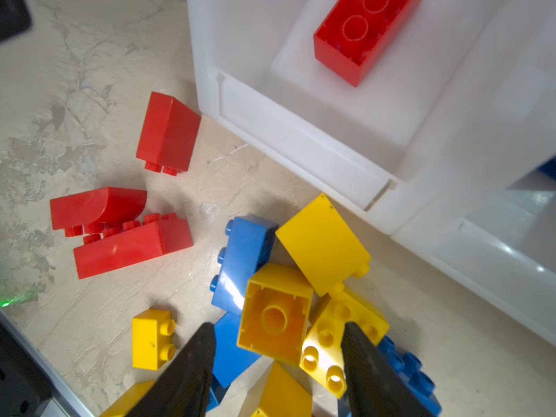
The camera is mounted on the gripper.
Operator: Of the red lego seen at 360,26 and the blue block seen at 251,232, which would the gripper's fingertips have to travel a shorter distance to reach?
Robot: The blue block
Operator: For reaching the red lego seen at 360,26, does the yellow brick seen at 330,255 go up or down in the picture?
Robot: Up
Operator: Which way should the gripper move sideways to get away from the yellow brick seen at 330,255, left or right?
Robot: Left
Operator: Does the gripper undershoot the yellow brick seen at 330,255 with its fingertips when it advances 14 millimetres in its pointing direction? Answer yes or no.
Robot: Yes
